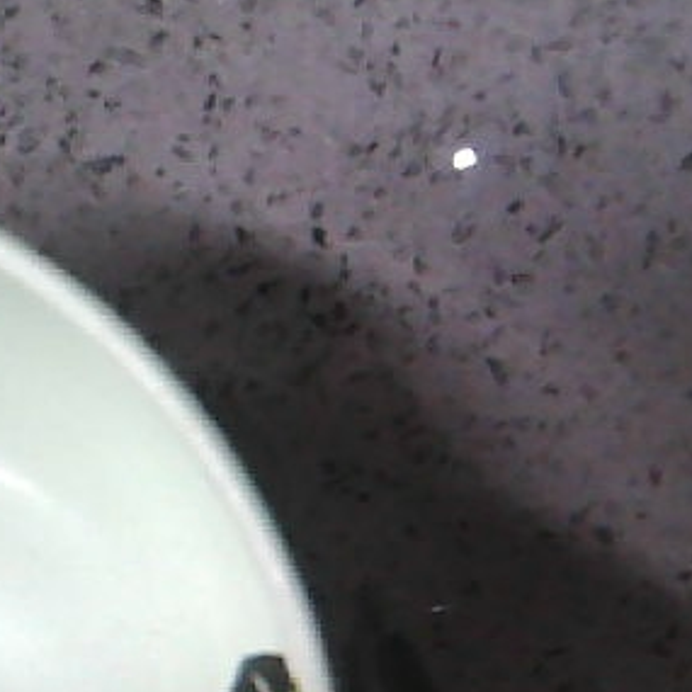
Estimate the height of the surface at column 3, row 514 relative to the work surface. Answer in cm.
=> 1.9cm
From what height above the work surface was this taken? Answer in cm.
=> 16.3cm
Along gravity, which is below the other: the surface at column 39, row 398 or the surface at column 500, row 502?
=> The surface at column 500, row 502
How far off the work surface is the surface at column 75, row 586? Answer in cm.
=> 1.7cm
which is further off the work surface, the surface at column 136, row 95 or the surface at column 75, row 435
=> The surface at column 75, row 435
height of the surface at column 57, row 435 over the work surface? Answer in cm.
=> 2.8cm
